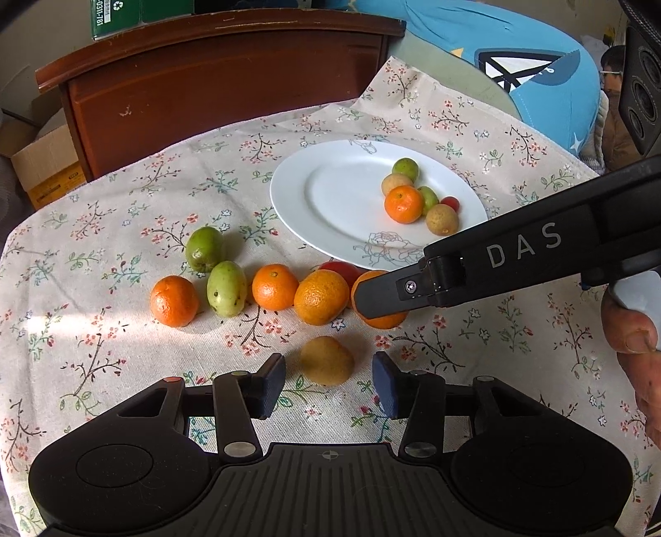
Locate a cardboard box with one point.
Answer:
(45, 173)

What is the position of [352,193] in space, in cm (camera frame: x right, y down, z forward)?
(1.9, -8.6, 27.9)

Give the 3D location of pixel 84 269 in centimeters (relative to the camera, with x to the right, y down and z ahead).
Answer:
(-20.9, -1.3, 19.9)

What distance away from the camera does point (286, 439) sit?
0.475 feet

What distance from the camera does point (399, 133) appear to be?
0.398 meters

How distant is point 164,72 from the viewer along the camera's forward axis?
0.805ft

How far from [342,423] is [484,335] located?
0.116 meters

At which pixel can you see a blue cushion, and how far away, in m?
[517, 62], 0.241 m

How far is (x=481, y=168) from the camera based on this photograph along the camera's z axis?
13.93 inches

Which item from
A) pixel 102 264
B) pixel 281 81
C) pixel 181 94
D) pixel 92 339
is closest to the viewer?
pixel 92 339

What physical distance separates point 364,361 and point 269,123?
1.121 ft

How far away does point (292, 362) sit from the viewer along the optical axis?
6.86 inches

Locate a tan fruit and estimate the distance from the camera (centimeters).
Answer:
(326, 359), 15.6 centimeters

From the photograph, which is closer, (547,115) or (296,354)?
(296,354)

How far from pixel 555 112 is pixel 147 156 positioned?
1.594 feet

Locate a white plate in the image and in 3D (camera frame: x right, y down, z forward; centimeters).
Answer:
[330,194], at (-0.1, -8.3, 27.5)

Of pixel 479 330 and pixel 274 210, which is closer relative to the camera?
pixel 479 330

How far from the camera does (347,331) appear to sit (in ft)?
0.624

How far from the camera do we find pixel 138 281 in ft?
0.654

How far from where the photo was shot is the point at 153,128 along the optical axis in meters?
0.289

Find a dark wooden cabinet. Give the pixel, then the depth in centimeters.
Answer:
(224, 83), 30.1 centimeters

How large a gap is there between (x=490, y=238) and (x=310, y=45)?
0.397 m
